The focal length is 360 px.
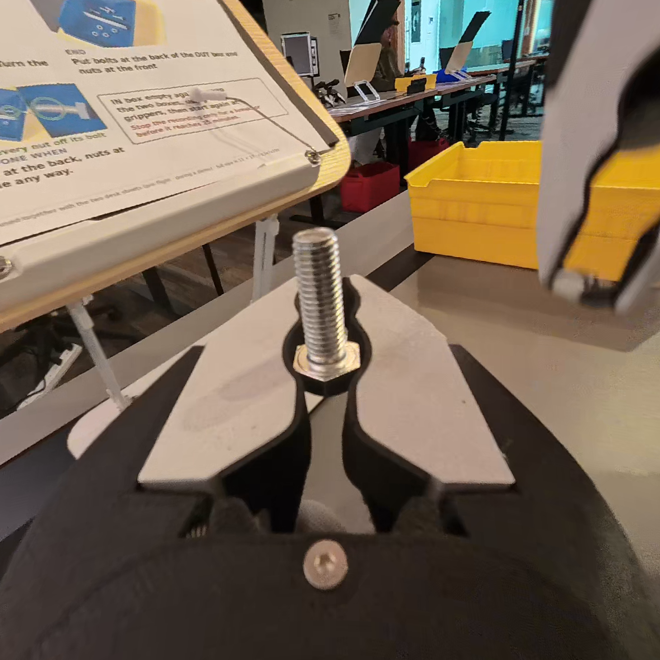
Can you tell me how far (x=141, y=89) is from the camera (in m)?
0.227

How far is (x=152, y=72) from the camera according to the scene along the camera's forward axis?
235 millimetres

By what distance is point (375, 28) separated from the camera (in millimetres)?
2162

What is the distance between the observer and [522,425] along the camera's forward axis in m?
0.074

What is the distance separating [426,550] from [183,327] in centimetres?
41.1

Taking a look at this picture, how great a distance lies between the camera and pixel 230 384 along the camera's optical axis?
0.270ft

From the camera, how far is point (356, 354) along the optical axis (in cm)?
9.0

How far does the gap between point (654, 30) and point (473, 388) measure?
12.2 centimetres

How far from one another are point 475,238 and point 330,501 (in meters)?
0.347

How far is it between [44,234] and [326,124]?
0.747ft

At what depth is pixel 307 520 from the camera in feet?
0.754

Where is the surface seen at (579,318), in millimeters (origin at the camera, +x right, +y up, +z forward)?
(239, 12, 350)

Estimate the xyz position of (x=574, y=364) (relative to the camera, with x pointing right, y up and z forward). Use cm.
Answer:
(20.4, -2.8, 30.6)

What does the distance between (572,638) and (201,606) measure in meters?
0.044

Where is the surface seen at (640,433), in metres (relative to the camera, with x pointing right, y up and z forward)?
(0.209, -0.069, 0.249)

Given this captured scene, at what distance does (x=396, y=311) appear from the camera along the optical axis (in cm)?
10.7

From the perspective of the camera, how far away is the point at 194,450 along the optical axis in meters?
0.069

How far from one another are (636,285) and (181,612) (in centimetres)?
14.0
